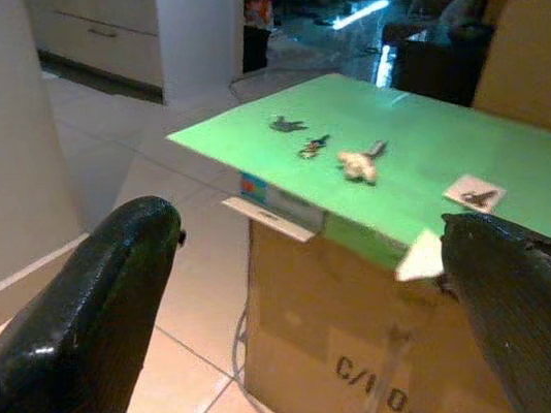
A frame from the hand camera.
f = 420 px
Estimate the real-world distance between the green board seen at <443, 154> and the brown cardboard box seen at <359, 354>. Measure in centimeters. Leave out the unit.
28.5

Is point <483, 294> at less than 12cm from the camera?
yes

What is the distance between point <93, 319> and the white card seen at <476, 194>, measured point to point (centimeters)? Leave out the unit.
46.9

Can you tell me whether the white card seen at <476, 194> or the green board seen at <443, 154> is closer to the camera?
white card

What is the distance between the camera and point <298, 172> (centimeters)? Leave out the unit.
46.8

What's the length of the vector from point <455, 247> to point <474, 165> (centimeters)? Leave out the unit.
47.6

The brown cardboard box seen at <359, 354>: less than 36cm from camera?
no

For this image, determine the depth of point <339, 219>. Measure in centimeters. Leave out the unit.
41.0

